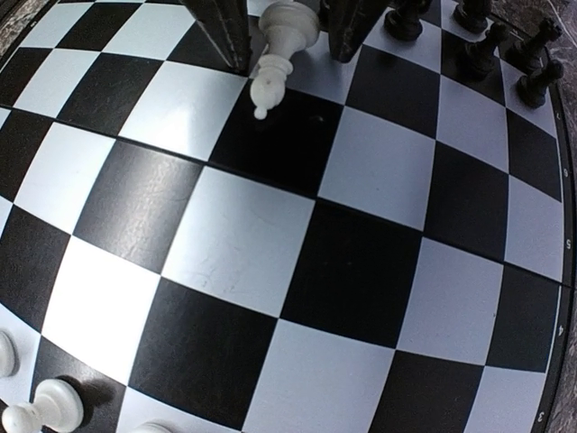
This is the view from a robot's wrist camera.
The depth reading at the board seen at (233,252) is 76 mm.
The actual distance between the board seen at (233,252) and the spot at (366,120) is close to 55 mm.
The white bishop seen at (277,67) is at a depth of 81 mm.
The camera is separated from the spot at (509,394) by 70 mm.
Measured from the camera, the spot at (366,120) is 90 mm away.
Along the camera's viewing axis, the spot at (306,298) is 74 mm out.
